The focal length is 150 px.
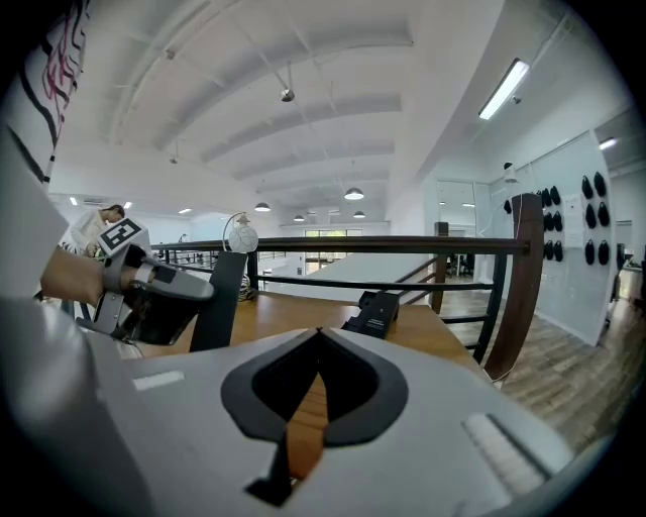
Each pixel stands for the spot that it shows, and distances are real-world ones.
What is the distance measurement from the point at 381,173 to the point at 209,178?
6299mm

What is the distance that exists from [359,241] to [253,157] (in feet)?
16.651

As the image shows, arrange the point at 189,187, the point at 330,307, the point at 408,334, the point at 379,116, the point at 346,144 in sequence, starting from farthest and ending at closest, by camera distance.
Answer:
1. the point at 189,187
2. the point at 346,144
3. the point at 379,116
4. the point at 330,307
5. the point at 408,334

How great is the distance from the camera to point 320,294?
222.0 centimetres

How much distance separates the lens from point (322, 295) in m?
2.213

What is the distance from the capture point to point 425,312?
528 mm

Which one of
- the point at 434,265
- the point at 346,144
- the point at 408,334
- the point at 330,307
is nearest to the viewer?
the point at 408,334

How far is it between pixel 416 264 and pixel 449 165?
2640mm

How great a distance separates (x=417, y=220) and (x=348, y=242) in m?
3.313

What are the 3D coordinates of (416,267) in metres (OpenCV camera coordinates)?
(1.399, 0.184, 2.004)

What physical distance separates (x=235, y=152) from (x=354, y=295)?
5.128 meters

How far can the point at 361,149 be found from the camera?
3.801 meters

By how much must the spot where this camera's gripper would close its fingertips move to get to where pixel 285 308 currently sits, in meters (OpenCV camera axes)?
(-0.143, 0.178, 0.518)

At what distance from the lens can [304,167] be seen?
4.716m

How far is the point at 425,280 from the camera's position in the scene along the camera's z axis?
193.0 cm

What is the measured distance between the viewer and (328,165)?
180.35 inches

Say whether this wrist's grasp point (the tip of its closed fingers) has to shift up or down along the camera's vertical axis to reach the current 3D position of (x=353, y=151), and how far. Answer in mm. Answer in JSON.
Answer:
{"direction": "up", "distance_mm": 3046}

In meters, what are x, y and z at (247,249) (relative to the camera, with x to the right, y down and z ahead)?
(-0.338, -0.021, 0.675)

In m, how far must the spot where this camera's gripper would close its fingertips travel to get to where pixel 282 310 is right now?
0.555

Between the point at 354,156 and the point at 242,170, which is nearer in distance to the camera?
the point at 354,156

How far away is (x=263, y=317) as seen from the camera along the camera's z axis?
1.779 ft

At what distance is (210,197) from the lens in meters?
5.152

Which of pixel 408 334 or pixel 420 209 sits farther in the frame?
pixel 420 209

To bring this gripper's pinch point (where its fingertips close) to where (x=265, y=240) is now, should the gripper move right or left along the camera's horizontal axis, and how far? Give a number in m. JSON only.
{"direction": "left", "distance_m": 0.313}

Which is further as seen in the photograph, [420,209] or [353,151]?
[353,151]

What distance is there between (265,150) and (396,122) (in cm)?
360.0

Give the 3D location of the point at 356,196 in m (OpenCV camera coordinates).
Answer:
(1.043, -1.654, 4.129)
